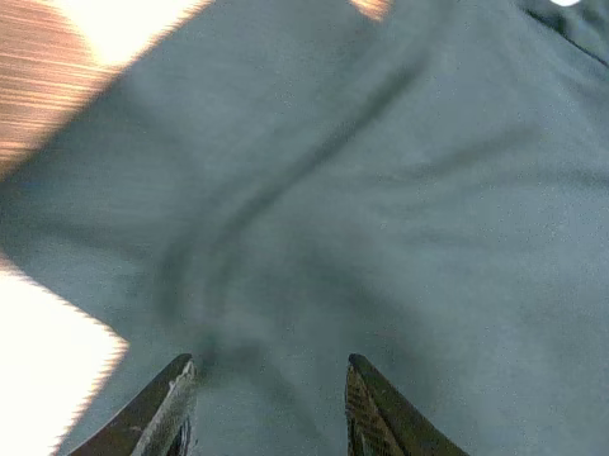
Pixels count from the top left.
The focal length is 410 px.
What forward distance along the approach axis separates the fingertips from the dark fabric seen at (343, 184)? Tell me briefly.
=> About 0.120 m, forward only.
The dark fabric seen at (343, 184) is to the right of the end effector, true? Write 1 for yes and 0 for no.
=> 1
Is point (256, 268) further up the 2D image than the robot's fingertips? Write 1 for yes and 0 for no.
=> 1.
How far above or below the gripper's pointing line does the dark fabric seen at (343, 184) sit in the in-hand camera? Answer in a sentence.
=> Move 0.003 m up.
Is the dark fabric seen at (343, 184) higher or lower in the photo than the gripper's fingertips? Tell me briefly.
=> The dark fabric seen at (343, 184) is higher in the photo.
